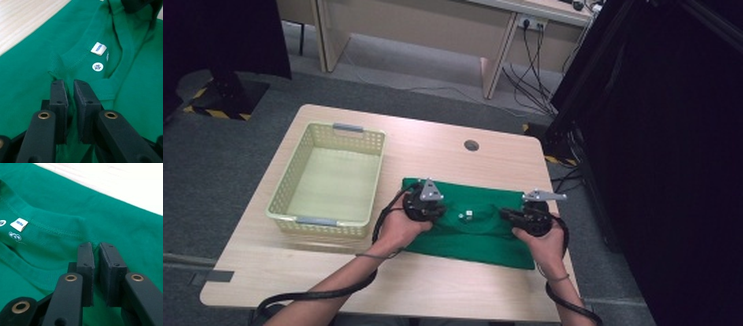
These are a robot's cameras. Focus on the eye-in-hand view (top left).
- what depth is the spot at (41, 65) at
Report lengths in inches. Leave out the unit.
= 7.3
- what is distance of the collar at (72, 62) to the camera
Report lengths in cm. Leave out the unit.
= 14.2
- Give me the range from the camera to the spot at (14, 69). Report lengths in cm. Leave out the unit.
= 17.5
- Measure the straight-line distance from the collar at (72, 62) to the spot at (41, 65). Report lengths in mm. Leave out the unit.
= 62
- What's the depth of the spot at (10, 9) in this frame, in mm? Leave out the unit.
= 265
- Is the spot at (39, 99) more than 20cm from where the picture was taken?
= no
